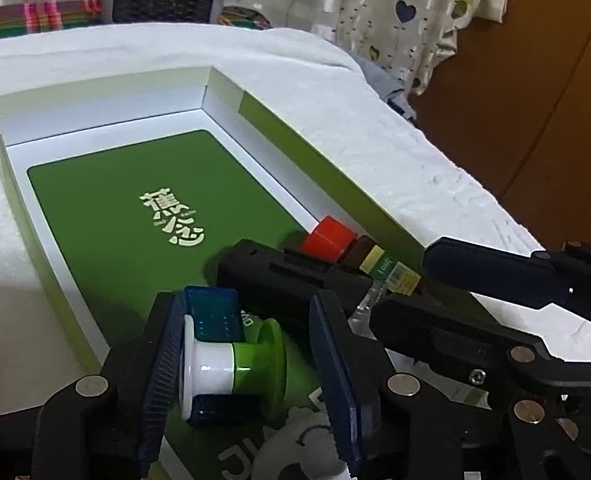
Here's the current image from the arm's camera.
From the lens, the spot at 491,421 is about 7.4 centimetres away.
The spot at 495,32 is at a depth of 81.8 centimetres.
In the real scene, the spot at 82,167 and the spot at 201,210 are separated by 6.9 centimetres, point to point.
